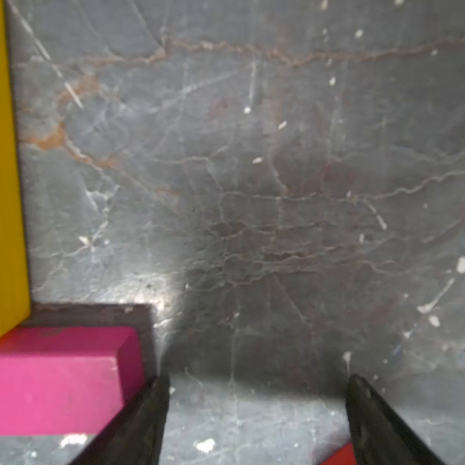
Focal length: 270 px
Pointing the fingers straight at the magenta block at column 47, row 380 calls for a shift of 65 millimeters left and 17 millimeters up.
